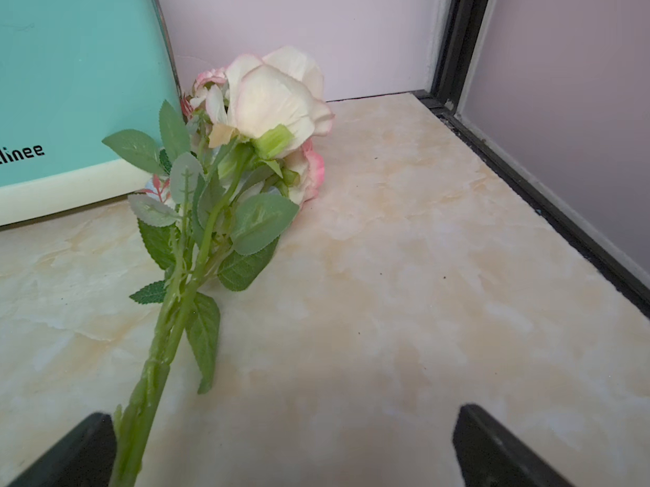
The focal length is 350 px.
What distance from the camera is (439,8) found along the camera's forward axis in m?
0.46

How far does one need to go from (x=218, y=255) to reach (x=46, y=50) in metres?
0.17

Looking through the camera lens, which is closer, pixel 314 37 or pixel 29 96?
pixel 29 96

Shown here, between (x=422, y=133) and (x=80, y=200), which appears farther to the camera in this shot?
(x=422, y=133)

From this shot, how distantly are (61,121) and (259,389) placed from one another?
224 millimetres

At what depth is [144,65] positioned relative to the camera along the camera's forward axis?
24.0 centimetres

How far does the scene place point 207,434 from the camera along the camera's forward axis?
0.571 ft

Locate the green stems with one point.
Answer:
(150, 390)

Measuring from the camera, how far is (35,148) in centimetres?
23.4

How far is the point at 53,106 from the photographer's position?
0.23 meters

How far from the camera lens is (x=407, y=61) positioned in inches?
19.19

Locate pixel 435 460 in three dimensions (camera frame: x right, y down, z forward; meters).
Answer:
(0.050, 0.094, 0.175)

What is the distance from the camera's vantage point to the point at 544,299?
0.797 feet

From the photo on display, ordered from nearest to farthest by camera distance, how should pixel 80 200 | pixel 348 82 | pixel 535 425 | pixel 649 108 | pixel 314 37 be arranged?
pixel 535 425 < pixel 80 200 < pixel 649 108 < pixel 314 37 < pixel 348 82

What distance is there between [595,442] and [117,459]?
211mm

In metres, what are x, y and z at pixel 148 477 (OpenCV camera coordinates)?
(-0.083, 0.102, 0.159)

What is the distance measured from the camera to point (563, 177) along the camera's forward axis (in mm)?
377

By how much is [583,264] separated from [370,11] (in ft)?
1.15
